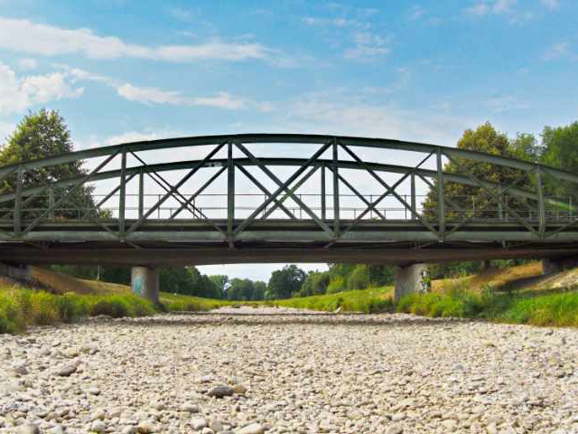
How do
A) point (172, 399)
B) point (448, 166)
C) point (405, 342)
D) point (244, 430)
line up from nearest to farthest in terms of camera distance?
point (244, 430) → point (172, 399) → point (405, 342) → point (448, 166)

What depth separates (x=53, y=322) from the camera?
23310 millimetres

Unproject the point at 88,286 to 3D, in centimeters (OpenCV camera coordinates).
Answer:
(-1985, 682, 5883)

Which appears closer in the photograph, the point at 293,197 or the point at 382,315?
the point at 293,197

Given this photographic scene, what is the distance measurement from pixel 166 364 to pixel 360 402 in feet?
15.9

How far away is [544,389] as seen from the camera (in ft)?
34.6

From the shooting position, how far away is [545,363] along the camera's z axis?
508 inches

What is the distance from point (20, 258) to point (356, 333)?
30.8m

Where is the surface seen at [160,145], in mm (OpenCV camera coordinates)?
(-6818, -3801, 31652)

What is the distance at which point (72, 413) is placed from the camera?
8.20 m

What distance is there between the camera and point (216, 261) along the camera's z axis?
45.6 metres

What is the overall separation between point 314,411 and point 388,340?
10.2 meters

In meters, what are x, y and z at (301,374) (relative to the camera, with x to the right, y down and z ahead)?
(0.24, 3.10, 11.83)

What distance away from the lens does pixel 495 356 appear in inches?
555

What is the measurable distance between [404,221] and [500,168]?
3758 cm

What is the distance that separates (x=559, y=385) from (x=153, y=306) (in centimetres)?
3706

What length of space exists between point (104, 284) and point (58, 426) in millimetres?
59129

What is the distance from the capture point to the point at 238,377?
11414 millimetres

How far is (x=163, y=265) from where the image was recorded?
52408 millimetres

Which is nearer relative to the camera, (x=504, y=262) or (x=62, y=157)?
(x=62, y=157)

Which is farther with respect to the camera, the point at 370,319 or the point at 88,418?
the point at 370,319

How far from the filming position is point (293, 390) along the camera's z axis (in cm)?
1047

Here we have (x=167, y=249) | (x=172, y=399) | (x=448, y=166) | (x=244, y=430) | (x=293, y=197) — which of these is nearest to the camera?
(x=244, y=430)
